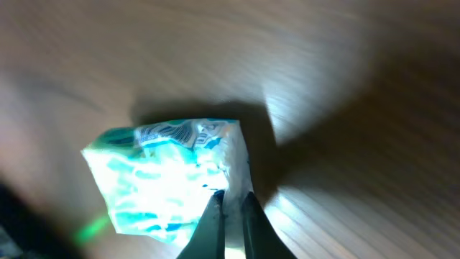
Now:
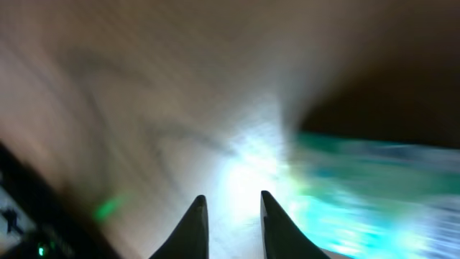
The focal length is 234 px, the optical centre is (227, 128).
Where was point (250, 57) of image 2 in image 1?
[189, 81]
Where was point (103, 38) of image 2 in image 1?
[43, 61]
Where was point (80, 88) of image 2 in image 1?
[36, 115]
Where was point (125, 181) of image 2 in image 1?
[93, 211]
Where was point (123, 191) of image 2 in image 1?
[94, 221]
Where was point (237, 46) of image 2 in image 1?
[173, 68]
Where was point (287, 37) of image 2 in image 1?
[227, 56]
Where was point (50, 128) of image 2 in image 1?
[19, 154]
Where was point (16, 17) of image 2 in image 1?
out of view
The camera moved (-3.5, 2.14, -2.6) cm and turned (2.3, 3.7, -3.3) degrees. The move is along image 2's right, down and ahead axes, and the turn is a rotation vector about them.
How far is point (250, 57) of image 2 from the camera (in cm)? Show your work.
In image 1: (189, 81)
Lens distortion: small
Without the rotation = (189, 81) rotated by (-2.3, -3.7, 3.3) degrees = (176, 88)
Parallax in x = 176 - 250 = -74 px
Pixels from centre = 176 - 227 = -51 px
Depth = (focal length × move right - pixels from centre × move ahead) / parallax = (234 × (-3.5) - (-51) × (-2.6)) / (-74) = (-819 - 132.6) / (-74) = -951.6 / (-74) = 12.9 cm
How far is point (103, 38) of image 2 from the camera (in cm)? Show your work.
In image 1: (43, 61)
Lens distortion: small
Without the rotation = (43, 61) rotated by (-2.3, -3.7, 3.3) degrees = (24, 56)
Parallax in x = 24 - 103 = -79 px
Pixels from centre = 24 - 227 = -203 px
Depth = (focal length × move right - pixels from centre × move ahead) / parallax = (234 × (-3.5) - (-203) × (-2.6)) / (-79) = (-819 - 527.8) / (-79) = -1346.8 / (-79) = 17.0 cm
